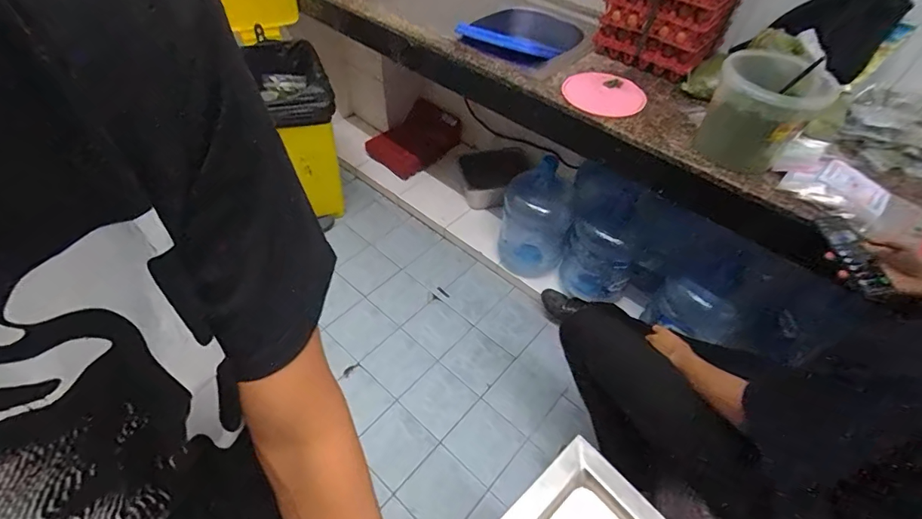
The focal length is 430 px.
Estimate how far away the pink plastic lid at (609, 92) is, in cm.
109.8
